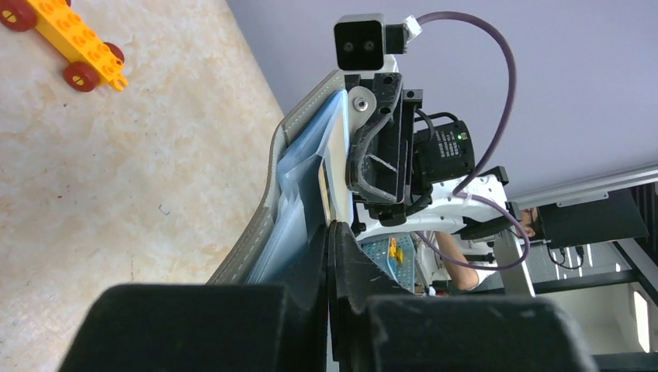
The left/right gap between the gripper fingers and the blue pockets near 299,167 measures 0.5 inches to the left.
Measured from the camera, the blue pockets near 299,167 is 5.0 inches away.
